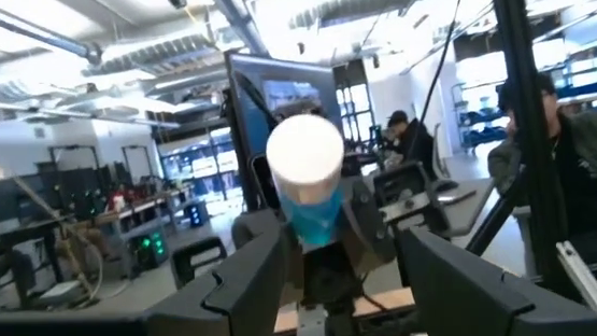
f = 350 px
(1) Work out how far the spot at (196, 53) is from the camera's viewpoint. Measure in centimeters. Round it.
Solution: 430 cm
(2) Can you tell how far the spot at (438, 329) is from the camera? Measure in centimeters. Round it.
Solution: 8 cm
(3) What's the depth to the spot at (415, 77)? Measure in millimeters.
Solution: 5241 mm
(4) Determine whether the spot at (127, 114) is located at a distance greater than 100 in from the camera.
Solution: Yes
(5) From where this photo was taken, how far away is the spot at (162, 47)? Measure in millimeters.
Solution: 4121 mm
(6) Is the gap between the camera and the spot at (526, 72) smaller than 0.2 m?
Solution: No
